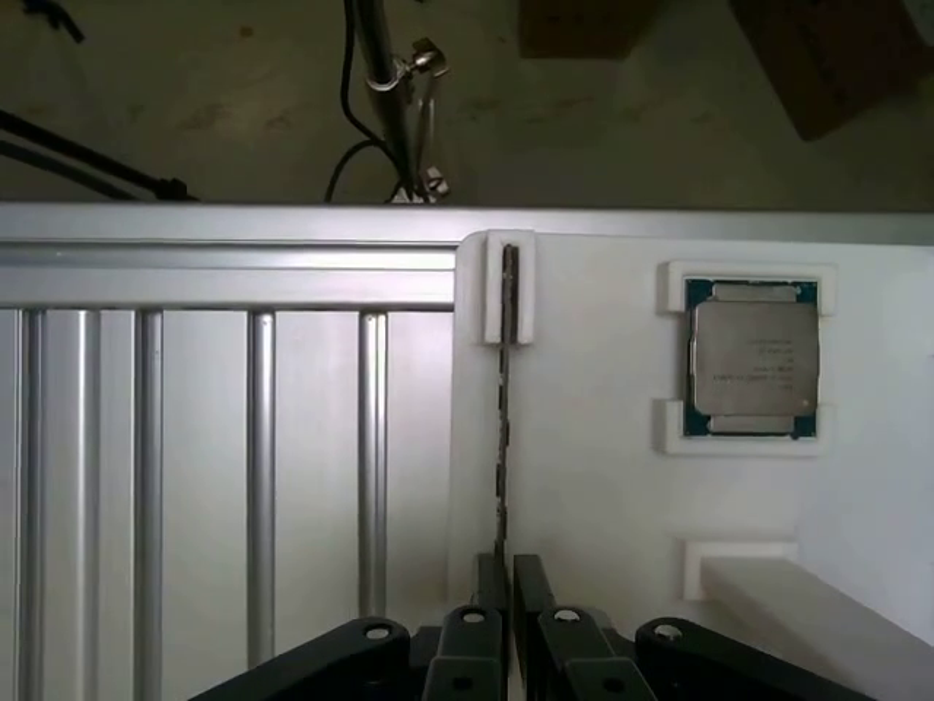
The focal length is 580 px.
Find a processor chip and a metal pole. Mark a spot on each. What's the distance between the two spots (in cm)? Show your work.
Processor chip: at (753, 354), depth ≈ 18.7 cm
Metal pole: at (390, 101), depth ≈ 40.0 cm
Gap across the image ≈ 23.1 cm
Depth gap = 40.0 - 18.7 = 21.3 cm
Total distance = √(gap across the image² + depth gap²) = √(23.1² + 21.3²) = 31.4 cm
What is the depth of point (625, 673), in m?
0.083
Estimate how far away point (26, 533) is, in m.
0.200
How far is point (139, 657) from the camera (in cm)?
20.2
